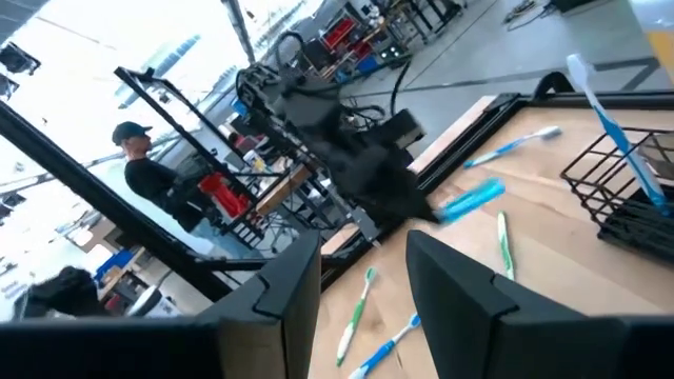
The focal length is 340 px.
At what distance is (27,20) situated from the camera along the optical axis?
88.42 inches

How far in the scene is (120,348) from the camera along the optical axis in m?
0.035

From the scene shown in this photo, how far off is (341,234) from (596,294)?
1.897 feet

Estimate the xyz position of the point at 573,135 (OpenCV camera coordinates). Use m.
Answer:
(0.374, -0.080, 0.533)

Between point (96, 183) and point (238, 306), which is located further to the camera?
point (96, 183)

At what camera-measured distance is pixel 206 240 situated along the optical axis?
212.3cm

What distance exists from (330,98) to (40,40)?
392.6cm

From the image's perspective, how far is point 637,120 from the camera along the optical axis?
46.4 cm

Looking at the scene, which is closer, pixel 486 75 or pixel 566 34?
pixel 566 34

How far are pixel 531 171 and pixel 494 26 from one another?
4.478 m

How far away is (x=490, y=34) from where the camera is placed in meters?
4.079

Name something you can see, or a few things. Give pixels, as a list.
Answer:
- person [149,174]

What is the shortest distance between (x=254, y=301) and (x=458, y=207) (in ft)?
1.168

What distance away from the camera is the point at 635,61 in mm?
1912

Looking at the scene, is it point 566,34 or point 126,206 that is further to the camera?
point 566,34

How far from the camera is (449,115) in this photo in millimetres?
3179

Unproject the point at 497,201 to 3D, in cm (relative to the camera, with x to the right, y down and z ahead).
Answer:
(26.1, 2.5, 54.8)

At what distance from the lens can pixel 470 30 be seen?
476.6cm
